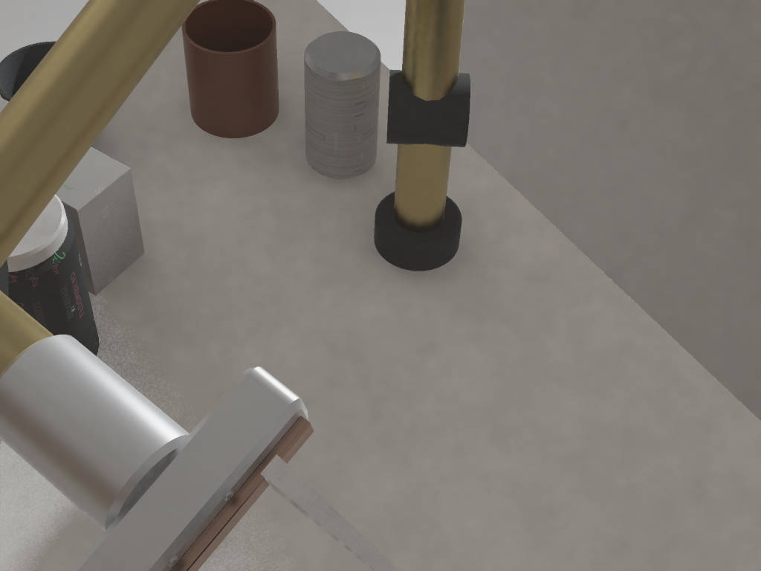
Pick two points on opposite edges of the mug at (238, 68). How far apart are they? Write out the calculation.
Real span ≈ 8.2 cm
Edges: (186, 70), (277, 67)
Span in pixels = √((277 - 186)² + (70 - 67)²) = 91 px
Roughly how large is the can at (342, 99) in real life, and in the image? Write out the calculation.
Real span ≈ 13.3 cm
Edges: (342, 31), (342, 178)
Span in pixels = 178 - 31 = 147 px
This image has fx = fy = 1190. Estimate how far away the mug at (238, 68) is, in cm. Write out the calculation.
Depth = focal length × real span / span in pixels = 1190 × 8.2 / 91 = 107.2 cm
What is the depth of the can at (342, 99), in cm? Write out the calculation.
Depth = focal length × real span / span in pixels = 1190 × 13.3 / 147 = 107.7 cm
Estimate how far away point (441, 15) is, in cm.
86.2
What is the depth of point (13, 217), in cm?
55.3
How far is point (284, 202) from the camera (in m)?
1.072
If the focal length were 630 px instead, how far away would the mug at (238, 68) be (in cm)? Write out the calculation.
Depth = focal length × real span / span in pixels = 630 × 8.2 / 91 = 56.8 cm
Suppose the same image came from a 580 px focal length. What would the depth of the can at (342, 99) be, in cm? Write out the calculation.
Depth = focal length × real span / span in pixels = 580 × 13.3 / 147 = 52.5 cm
